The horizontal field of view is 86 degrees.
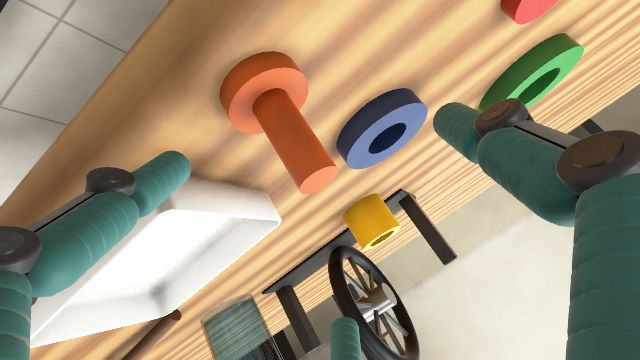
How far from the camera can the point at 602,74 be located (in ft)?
1.790

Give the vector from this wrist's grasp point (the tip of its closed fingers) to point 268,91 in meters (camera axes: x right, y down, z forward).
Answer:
(-0.026, -0.059, -0.002)

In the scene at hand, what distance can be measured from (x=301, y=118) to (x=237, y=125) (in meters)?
0.036

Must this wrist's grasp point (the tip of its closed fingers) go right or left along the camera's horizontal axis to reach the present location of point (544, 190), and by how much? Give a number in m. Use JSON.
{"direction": "right", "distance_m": 0.047}

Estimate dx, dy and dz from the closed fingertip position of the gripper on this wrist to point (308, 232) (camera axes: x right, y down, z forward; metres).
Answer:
(-0.015, 0.048, 0.258)

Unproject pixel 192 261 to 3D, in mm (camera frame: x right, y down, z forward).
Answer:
(-110, 71, 297)

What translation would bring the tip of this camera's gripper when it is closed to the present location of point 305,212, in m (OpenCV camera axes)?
(-0.016, 0.018, 0.195)

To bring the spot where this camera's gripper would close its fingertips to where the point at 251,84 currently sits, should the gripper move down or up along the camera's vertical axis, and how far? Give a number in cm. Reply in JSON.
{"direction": "up", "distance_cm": 6.0}

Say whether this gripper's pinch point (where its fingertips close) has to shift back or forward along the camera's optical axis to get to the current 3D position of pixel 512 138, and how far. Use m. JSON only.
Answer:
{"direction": "back", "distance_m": 0.075}

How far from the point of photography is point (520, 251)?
2.698m

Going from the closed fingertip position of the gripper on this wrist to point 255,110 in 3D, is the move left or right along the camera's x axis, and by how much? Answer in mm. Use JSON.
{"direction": "left", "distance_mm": 32}

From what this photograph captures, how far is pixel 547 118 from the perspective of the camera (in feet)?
1.972

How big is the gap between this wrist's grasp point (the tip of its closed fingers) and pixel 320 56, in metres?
0.084

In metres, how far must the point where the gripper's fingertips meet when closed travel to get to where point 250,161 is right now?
0.084

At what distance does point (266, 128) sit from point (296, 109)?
0.056 ft

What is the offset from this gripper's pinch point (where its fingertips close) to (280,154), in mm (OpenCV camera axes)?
(-19, -28, -10)

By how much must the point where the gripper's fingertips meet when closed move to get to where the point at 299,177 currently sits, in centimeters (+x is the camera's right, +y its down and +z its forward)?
(-1.0, -1.8, -1.8)

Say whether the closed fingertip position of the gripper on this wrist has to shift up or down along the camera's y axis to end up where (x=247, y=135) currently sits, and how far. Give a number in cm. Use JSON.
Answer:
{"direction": "up", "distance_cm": 4.3}

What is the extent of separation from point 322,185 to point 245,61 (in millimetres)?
67

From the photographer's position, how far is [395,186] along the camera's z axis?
457mm
